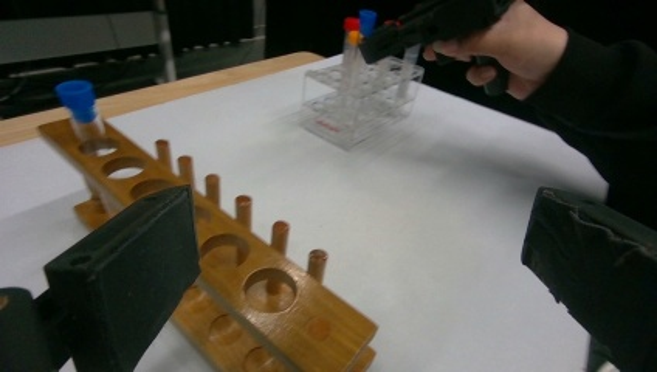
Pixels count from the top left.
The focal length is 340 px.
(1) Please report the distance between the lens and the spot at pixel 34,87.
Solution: 1.60 m
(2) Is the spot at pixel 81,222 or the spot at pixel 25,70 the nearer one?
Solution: The spot at pixel 81,222
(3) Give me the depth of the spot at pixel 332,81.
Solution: 0.39 m
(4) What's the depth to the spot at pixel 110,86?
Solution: 1.74 m
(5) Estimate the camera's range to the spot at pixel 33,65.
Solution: 1.68 m
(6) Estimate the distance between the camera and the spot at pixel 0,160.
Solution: 0.31 m
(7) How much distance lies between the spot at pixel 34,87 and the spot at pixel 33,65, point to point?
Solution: 0.17 m
